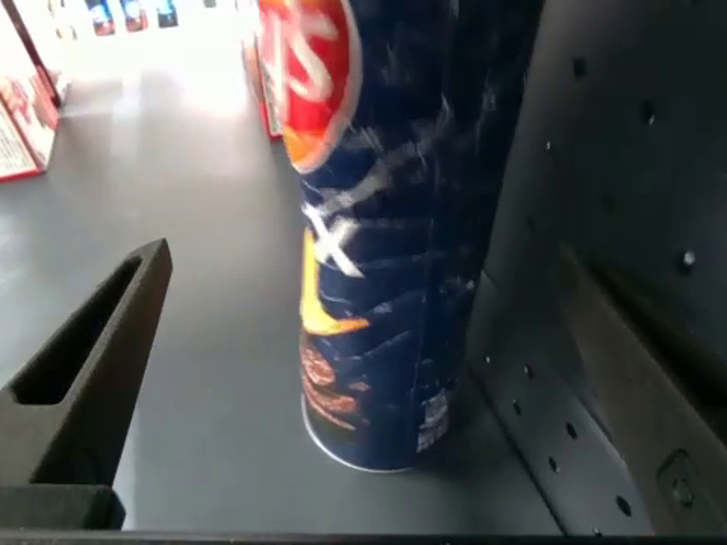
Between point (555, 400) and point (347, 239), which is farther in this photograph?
point (555, 400)

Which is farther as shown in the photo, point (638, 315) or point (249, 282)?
point (249, 282)

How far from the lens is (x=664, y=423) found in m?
0.085

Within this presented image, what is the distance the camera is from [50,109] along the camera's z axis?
409mm

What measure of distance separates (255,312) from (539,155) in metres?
0.177

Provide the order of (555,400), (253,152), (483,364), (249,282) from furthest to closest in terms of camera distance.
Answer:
(253,152), (249,282), (483,364), (555,400)

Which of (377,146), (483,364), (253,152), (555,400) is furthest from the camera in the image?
(253,152)

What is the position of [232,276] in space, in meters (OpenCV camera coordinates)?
(-0.080, 0.002, 0.297)

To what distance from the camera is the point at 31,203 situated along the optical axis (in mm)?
344

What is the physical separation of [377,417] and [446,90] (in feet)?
0.387

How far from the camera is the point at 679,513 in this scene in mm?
82

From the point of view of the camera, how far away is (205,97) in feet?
1.499

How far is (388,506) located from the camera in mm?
201

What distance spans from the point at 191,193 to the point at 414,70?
0.291m

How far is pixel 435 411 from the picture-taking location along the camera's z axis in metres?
0.183

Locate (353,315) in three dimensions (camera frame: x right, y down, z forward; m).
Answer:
(-0.003, 0.013, 0.144)

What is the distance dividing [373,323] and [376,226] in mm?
35

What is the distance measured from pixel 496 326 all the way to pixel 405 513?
8.5 cm

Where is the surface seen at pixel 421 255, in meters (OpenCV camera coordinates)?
(0.014, -0.004, 0.127)

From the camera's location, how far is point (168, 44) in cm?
55.8

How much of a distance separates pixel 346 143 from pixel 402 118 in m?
0.013

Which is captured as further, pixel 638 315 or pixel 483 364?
pixel 483 364

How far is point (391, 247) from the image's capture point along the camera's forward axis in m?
0.124
